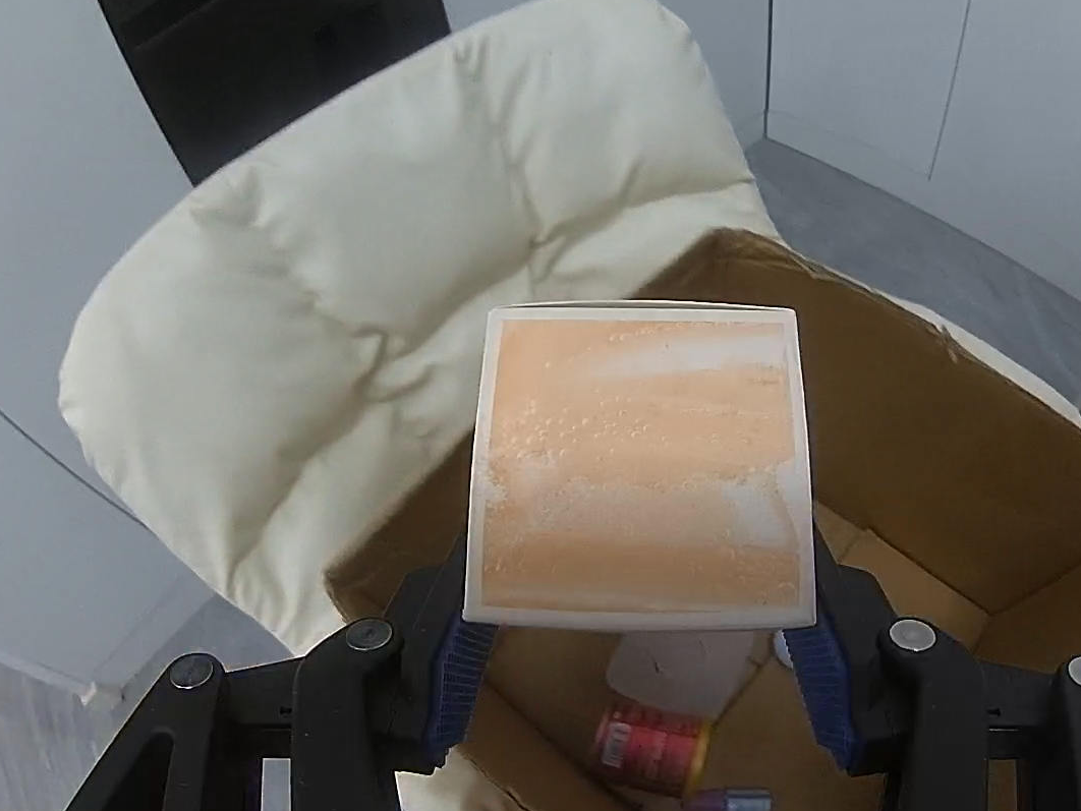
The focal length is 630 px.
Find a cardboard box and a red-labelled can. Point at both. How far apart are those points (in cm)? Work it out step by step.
Cardboard box: pixel (641, 439), depth ≈ 9.3 cm
Red-labelled can: pixel (652, 751), depth ≈ 29.4 cm
Offset across the image ≈ 20.2 cm
Depth offset = 29.4 - 9.3 = 20.1 cm
Total distance = sqrt(offset across the image^2 + depth offset^2) = sqrt(20.2^2 + 20.1^2) = 28.5 cm
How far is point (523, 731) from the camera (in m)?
0.323
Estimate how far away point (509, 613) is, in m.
0.084
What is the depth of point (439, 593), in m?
0.090
